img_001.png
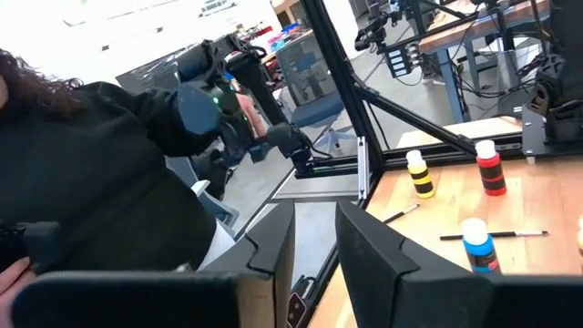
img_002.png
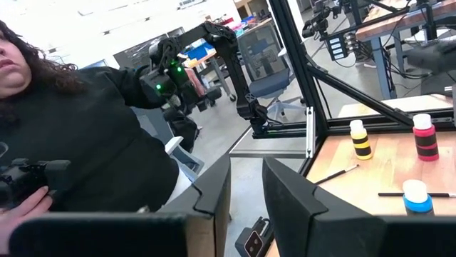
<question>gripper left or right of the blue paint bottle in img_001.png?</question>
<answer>left</answer>
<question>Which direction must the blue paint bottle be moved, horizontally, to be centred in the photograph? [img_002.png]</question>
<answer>left</answer>
